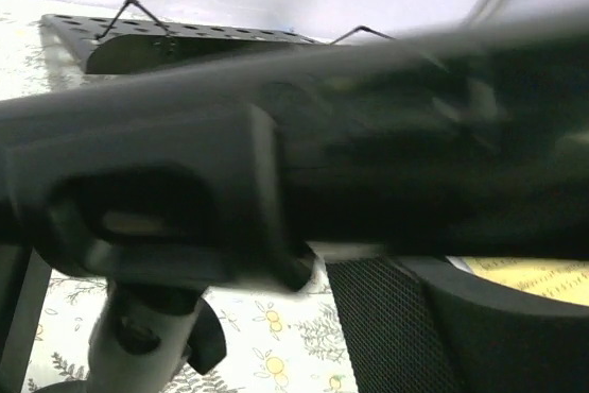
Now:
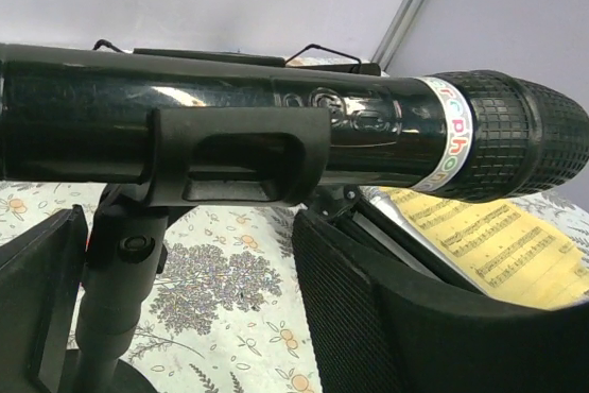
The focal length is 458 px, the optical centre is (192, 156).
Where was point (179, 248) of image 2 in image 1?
hidden
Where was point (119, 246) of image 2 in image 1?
moved
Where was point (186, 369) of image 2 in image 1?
hidden
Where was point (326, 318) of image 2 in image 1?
on the gripper
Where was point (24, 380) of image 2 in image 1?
on the gripper
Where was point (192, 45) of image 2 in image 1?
[243, 19]
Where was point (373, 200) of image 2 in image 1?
hidden
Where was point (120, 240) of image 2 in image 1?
moved
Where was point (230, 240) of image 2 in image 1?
hidden
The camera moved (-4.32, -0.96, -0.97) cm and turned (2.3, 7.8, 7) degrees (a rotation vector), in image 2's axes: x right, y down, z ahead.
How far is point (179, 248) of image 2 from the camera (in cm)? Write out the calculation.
Match in image 1: hidden, so can't triangulate
Depth by eye ≈ 38.4 cm
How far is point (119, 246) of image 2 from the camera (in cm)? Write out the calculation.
Match in image 1: it moved, so can't triangulate
Depth by eye ≈ 13.7 cm
